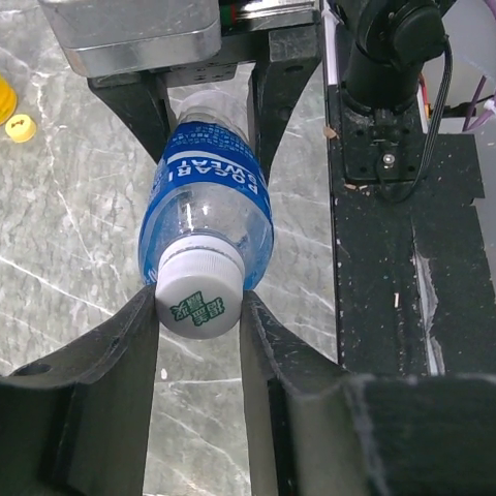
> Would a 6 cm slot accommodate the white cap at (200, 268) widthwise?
Yes.
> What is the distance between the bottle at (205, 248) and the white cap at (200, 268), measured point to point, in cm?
0.9
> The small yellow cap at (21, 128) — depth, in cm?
43.4
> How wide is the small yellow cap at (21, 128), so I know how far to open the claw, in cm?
2.9
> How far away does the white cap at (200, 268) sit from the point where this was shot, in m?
0.127
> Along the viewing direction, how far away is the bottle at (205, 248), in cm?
13.3
